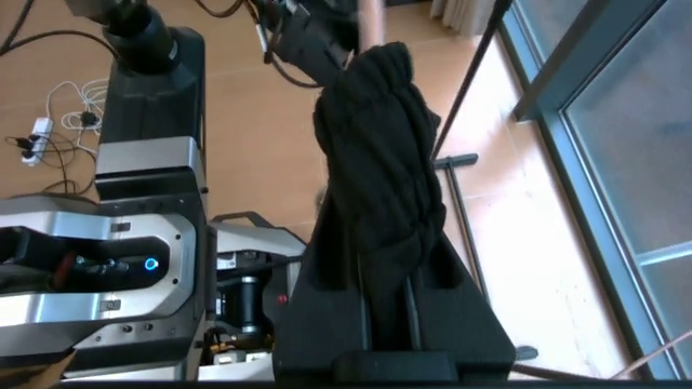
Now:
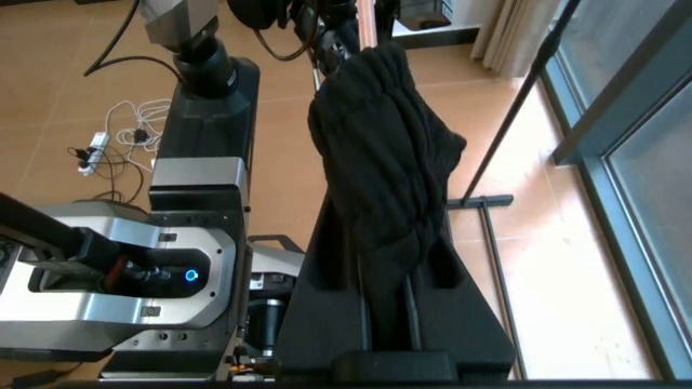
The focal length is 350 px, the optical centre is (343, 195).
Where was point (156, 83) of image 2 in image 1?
[94, 61]
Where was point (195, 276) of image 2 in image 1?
[155, 264]
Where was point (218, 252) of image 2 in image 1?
[177, 238]
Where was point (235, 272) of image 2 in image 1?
[197, 257]
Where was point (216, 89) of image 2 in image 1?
[157, 63]
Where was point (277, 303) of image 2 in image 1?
[252, 280]
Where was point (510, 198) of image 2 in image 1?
[475, 157]
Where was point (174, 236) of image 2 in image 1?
[128, 225]
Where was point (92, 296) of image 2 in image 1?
[42, 297]
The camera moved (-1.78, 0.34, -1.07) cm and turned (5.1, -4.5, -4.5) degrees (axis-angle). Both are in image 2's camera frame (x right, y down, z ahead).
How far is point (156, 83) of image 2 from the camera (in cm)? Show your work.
Same point in image 1: (94, 61)
Lens distortion: small
Corrected for the turn = (94, 61) rotated by (-5.1, 4.5, 4.5) degrees = (149, 85)
Parallax in x = 149 - 156 = -7 px, too small to triangulate
Depth by eye ≈ 185.8 cm
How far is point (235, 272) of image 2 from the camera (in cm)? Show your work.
Same point in image 1: (197, 257)
Lens distortion: small
Corrected for the turn = (197, 257) rotated by (-5.1, 4.5, 4.5) degrees = (220, 277)
Parallax in x = 220 - 235 = -15 px
Pixels from centre = 220 - 343 = -123 px
Depth = (focal length × move right - pixels from centre × move ahead) / parallax = (350 × (-1.78) - (-123) × (-1.07)) / (-15) = (-623 - 131.61) / (-15) = -754.61 / (-15) = 50.3 cm
